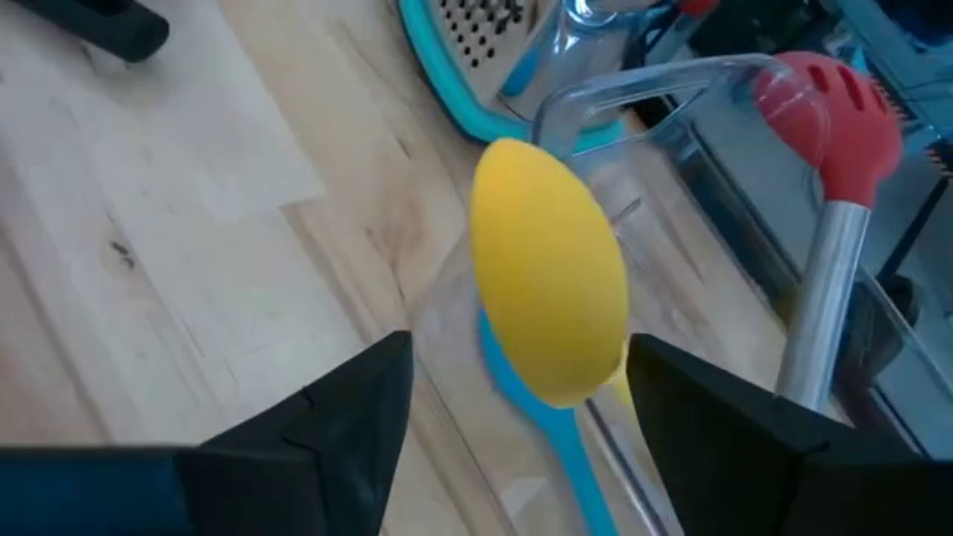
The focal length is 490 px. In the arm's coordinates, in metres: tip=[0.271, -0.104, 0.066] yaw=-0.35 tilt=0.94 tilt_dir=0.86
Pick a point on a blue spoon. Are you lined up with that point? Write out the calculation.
Blue spoon: pixel (559, 432)
Where the gripper would land, going straight down: (524, 352)
Gap right in the picture: about 0.067 m
Gap up in the picture: about 0.001 m
Picture right, in the arm's axes = (cos(yaw), sin(yaw)) = (cos(-0.35), sin(-0.35)) = (0.939, -0.343)
Picture up, in the arm's axes = (-sin(yaw), cos(yaw)) = (0.343, 0.939)
Move = gap right * picture right + gap up * picture up = 0.067 * (0.939, -0.343) + 0.001 * (0.343, 0.939) = (0.063, -0.022) m
New position = tip + move = (0.271, -0.104) + (0.063, -0.022) = (0.334, -0.126) m
Length of the move = sqrt(0.063^2 + (-0.022)^2) = 0.067 m
Lined up (within 0.02 m)? 0.067 >= 0.02, so no
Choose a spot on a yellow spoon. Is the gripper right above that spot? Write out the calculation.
Yellow spoon: pixel (550, 291)
Where the gripper would land, going straight down: (524, 352)
Gap right in the picture: about -0.012 m, ignoring height (the point only appears right of the landing spot because of the viewpoint)
Gap up in the picture: about 0.000 m
Picture right, in the arm's axes = (cos(yaw), sin(yaw)) = (cos(-0.35), sin(-0.35)) = (0.939, -0.343)
Picture up, in the arm's axes = (-sin(yaw), cos(yaw)) = (0.343, 0.939)
Move = gap right * picture right + gap up * picture up = -0.012 * (0.939, -0.343) + 0.000 * (0.343, 0.939) = (-0.011, 0.004) m
New position = tip + move = (0.271, -0.104) + (-0.011, 0.004) = (0.260, -0.100) m
Length of the move = sqrt((-0.011)^2 + 0.004^2) = 0.012 m
Lined up (within 0.02 m)? 0.012 < 0.02, so yes
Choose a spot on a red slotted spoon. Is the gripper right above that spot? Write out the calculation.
Red slotted spoon: pixel (833, 106)
Where the gripper would land, going straight down: (524, 352)
Gap right in the picture: about 0.145 m
Gap up in the picture: about 0.124 m
Picture right, in the arm's axes = (cos(yaw), sin(yaw)) = (cos(-0.35), sin(-0.35)) = (0.939, -0.343)
Picture up, in the arm's axes = (-sin(yaw), cos(yaw)) = (0.343, 0.939)
Move = gap right * picture right + gap up * picture up = 0.145 * (0.939, -0.343) + 0.124 * (0.343, 0.939) = (0.179, 0.067) m
New position = tip + move = (0.271, -0.104) + (0.179, 0.067) = (0.450, -0.037) m
Length of the move = sqrt(0.179^2 + 0.067^2) = 0.191 m
Lined up (within 0.02 m)? 0.191 >= 0.02, so no
